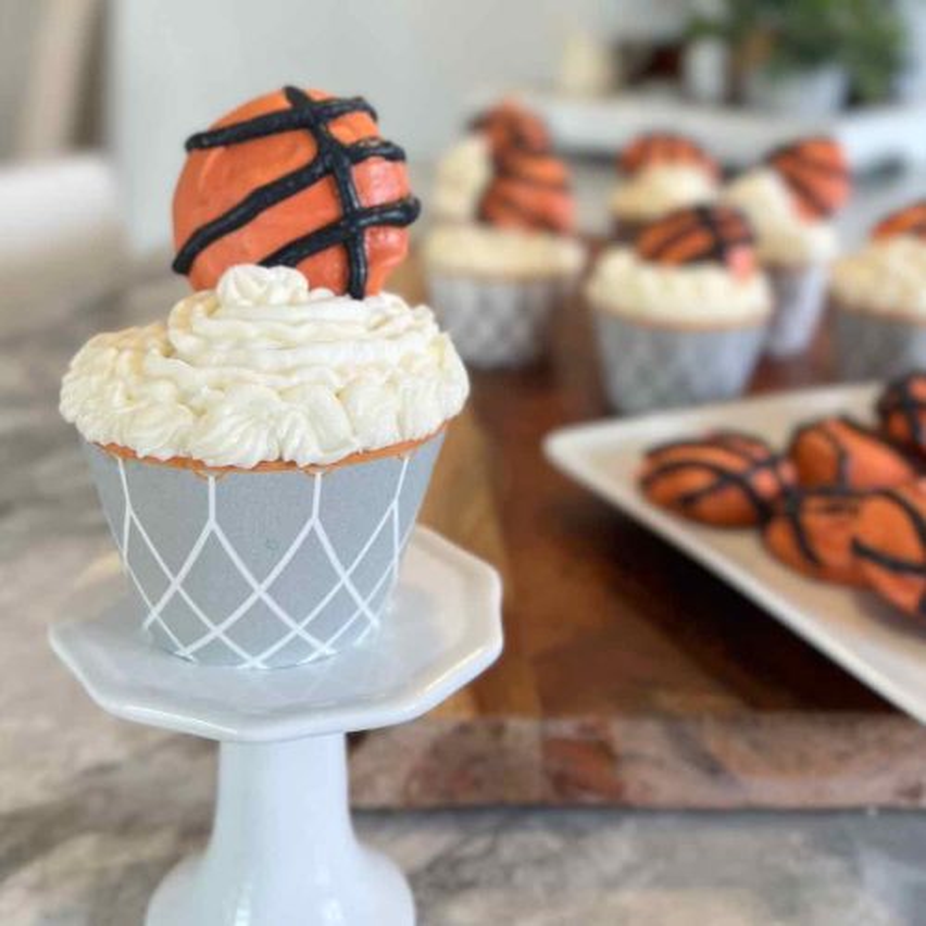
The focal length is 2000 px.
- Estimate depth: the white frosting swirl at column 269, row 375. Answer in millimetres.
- Approximately 387 mm.
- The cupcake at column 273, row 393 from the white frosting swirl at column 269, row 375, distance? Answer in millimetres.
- Approximately 6 mm.
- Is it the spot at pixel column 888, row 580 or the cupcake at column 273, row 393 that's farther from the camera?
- The spot at pixel column 888, row 580.
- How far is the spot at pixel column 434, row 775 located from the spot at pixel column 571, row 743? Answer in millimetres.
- Approximately 35 mm.
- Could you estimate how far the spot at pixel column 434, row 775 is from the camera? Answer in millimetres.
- Approximately 487 mm.
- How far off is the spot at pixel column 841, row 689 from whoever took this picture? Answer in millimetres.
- Approximately 514 mm.
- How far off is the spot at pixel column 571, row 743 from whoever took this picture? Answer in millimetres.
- Approximately 493 mm.
